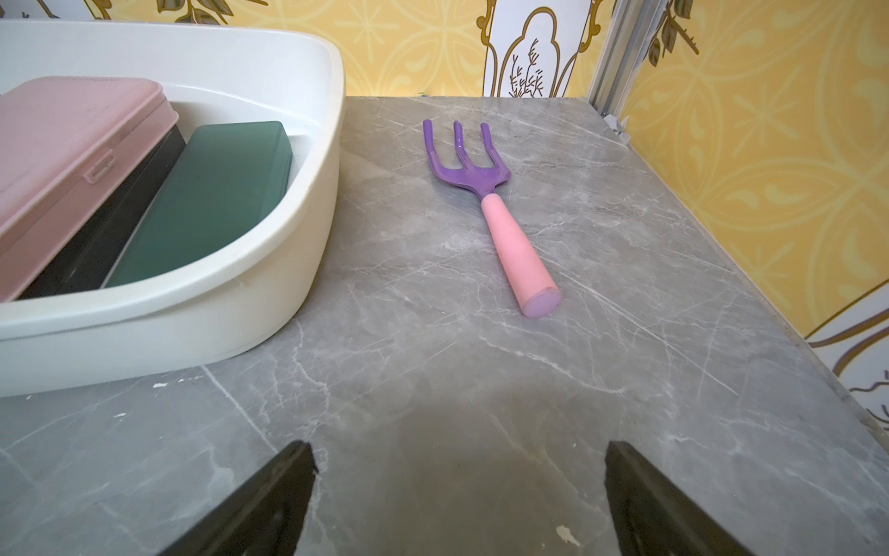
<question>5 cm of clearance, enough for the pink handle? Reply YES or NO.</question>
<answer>YES</answer>
